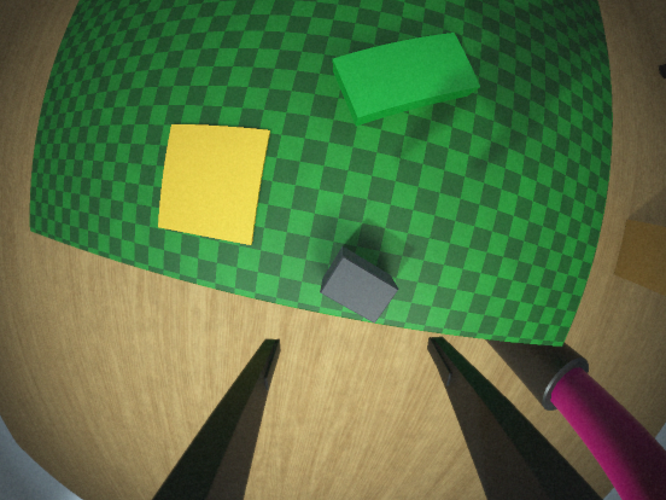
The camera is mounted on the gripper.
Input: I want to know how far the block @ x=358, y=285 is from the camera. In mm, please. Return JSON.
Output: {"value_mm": 216}
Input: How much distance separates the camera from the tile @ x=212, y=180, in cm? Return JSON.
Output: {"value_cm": 23.9}
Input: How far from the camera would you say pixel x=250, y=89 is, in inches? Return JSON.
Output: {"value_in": 8.9}
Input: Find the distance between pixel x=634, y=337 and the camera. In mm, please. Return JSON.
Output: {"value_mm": 924}
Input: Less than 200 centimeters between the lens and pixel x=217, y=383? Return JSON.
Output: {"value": true}
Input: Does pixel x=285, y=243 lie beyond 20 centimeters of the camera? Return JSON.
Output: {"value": true}
